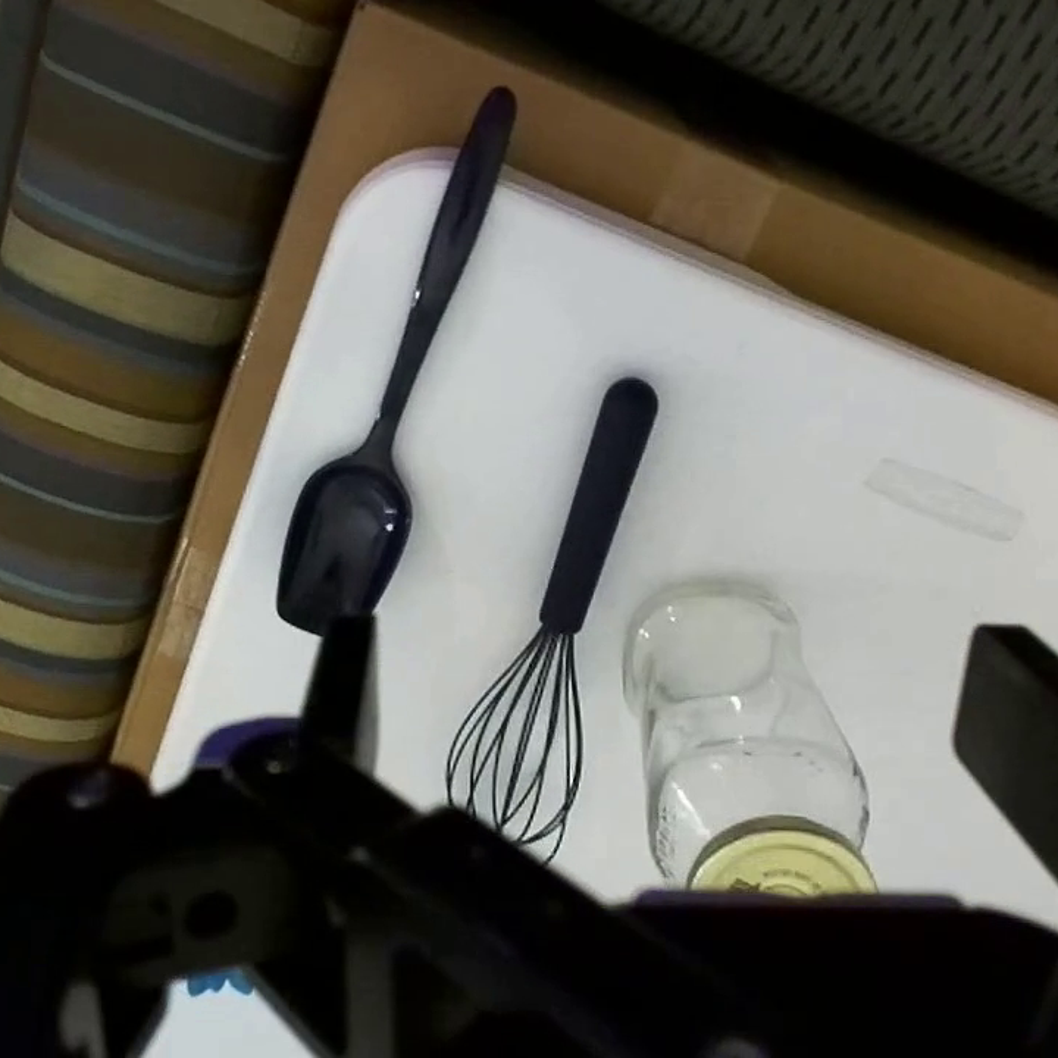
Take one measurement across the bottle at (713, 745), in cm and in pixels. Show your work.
True size ≈ 8.4 cm
Opposite edges: (643, 756), (839, 728)
Apparent size = √((839 − 643)² + (756 − 728)²) = 198 px
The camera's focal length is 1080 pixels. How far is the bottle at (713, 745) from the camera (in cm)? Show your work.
Distance from the camera = focal length × true size / apparent size = 1080 × 8.4 / 198 = 45.8 cm
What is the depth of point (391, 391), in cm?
48.9
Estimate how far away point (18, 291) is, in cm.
55.0
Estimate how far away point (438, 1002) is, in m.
0.101
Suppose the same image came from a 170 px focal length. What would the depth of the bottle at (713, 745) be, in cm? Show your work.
Distance from the camera = focal length × true size / apparent size = 170 × 8.4 / 198 = 7.2 cm
